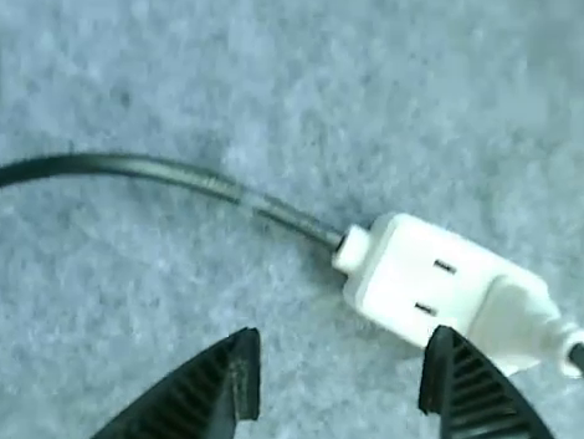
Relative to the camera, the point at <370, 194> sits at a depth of 158 millimetres.
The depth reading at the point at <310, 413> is 168 millimetres.
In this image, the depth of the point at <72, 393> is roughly 160 millimetres.
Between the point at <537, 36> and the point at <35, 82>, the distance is 133 millimetres.
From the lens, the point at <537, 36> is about 155 millimetres away.
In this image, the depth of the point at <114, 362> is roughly 159 millimetres.
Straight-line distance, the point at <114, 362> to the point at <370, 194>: 87 millimetres.
